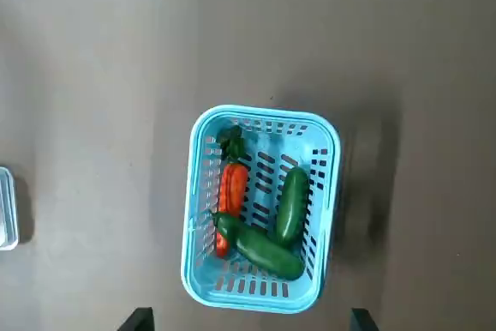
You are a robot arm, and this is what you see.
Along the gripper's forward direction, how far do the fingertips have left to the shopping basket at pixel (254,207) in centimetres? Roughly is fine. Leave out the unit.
44

